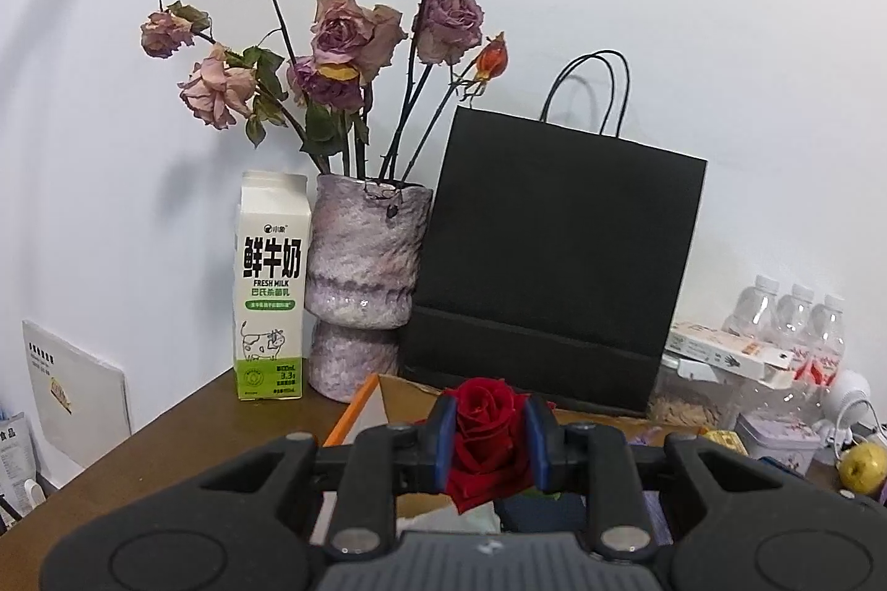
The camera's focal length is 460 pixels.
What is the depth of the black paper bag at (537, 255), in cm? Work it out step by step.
Actual size ≈ 25.5 cm
Edge pixels: (427, 228), (679, 290)
Size in pixels = √((679 - 427)² + (290 - 228)²) = 260 px
Distance from the camera = focal length · actual size / size in pixels = 460 · 25.5 / 260 = 45.1 cm
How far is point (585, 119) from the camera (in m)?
0.520
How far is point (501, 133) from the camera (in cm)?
42.9
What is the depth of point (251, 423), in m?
0.400
